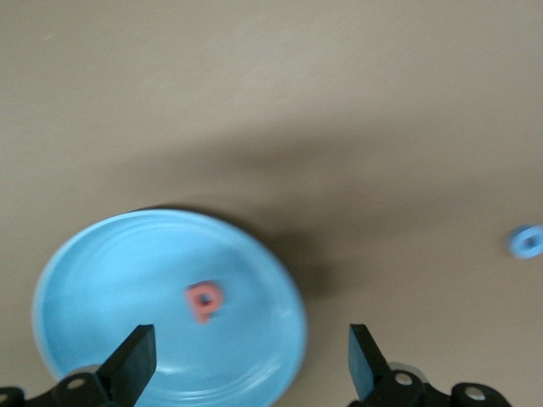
### Which way is the round blue plate at pixel (103,281), left or right of the gripper jaws?
left

### Compute the distance along the gripper's forward axis from the finger tips to the round blue plate at pixel (103,281). Round it. Say it as you would aloud.
nine centimetres

